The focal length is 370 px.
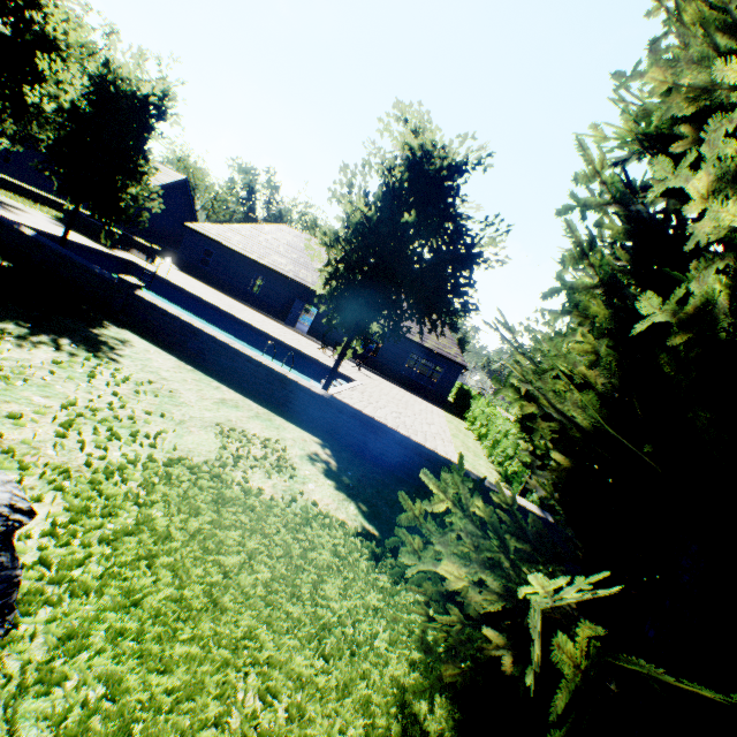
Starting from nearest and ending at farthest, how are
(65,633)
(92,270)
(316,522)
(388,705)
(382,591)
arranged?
1. (65,633)
2. (388,705)
3. (382,591)
4. (316,522)
5. (92,270)

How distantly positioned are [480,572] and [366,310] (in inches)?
290

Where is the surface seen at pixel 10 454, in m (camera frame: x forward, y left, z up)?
(3.41, 3.31, -0.79)

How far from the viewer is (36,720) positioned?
74.9 inches

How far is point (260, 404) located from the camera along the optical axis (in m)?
8.25

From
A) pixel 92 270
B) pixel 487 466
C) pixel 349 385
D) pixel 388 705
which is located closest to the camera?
pixel 388 705

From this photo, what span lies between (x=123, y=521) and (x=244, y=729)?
197 centimetres

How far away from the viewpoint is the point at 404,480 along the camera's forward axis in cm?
810

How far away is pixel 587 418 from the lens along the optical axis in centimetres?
279

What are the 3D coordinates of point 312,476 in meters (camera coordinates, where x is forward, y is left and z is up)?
(6.13, 0.93, -1.79)

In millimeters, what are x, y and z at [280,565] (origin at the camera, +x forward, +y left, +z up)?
(3707, 886, -1987)

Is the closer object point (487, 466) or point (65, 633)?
point (65, 633)

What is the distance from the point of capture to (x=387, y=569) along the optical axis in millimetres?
4578

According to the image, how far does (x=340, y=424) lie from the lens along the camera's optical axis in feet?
27.6

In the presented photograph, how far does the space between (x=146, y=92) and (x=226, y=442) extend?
10.2 m

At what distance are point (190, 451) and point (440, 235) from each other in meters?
7.56

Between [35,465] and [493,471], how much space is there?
13275 mm

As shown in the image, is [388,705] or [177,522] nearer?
[388,705]

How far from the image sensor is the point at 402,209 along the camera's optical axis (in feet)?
29.7

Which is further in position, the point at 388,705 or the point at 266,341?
the point at 266,341

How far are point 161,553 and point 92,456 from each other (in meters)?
1.61

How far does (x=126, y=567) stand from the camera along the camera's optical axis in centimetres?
293

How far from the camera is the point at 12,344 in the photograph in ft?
17.8
